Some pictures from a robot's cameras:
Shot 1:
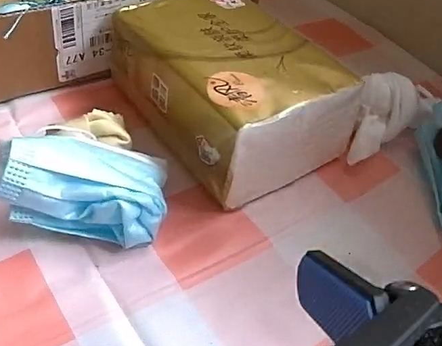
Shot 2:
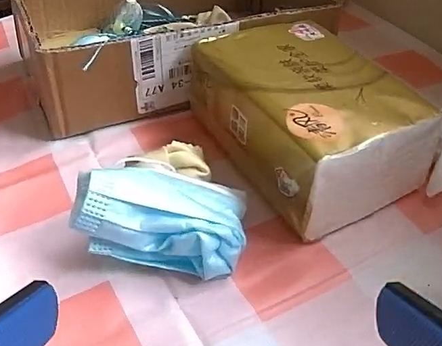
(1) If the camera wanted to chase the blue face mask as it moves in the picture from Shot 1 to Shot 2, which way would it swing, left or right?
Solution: right
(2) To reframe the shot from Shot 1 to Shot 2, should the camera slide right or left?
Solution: left
